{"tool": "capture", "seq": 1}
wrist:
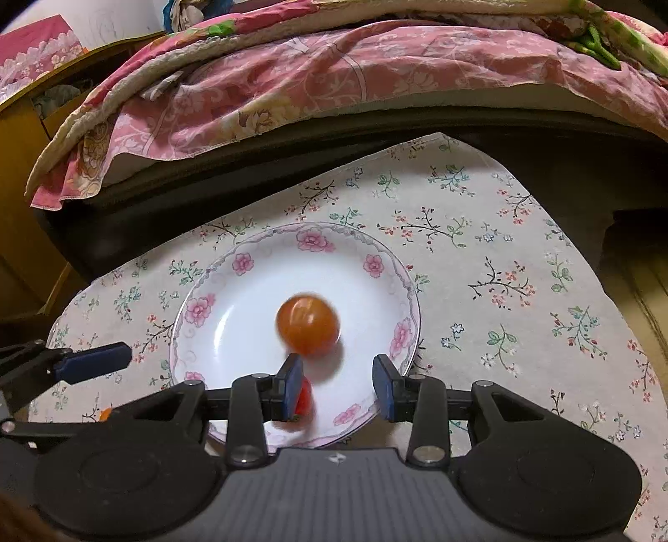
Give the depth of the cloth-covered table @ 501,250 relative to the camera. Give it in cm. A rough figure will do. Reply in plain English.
It's roughly 24 cm from the lens.

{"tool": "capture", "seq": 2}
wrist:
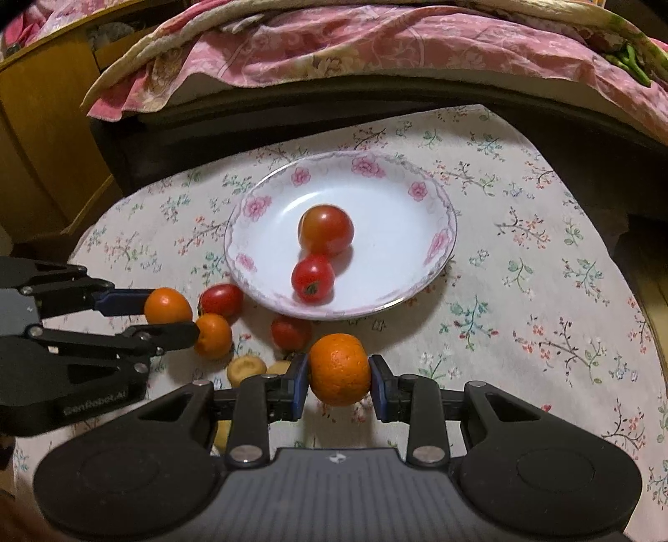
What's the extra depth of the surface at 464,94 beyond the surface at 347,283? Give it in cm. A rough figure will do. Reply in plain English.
9 cm more distance.

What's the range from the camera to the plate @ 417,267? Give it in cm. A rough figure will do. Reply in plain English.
Looks like 22 cm.

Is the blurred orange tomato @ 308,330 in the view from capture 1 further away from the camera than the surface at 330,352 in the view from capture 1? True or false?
false

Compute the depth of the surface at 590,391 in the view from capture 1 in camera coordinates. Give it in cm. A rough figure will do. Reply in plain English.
Around 16 cm.

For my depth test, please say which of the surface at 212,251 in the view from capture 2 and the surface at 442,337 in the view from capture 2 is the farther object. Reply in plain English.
The surface at 212,251 in the view from capture 2.

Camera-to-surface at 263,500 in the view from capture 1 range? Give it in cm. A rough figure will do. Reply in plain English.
Looks like 4 cm.

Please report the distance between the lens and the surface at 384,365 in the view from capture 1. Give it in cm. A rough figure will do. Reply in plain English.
12 cm from the camera.

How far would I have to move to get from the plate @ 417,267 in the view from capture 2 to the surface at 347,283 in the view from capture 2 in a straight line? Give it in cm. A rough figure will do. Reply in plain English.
Just about 5 cm.

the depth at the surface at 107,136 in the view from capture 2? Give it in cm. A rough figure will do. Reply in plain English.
It's 34 cm away.

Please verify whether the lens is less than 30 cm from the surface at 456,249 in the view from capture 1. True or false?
true

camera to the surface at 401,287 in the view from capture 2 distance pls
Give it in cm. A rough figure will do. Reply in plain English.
About 21 cm from the camera.

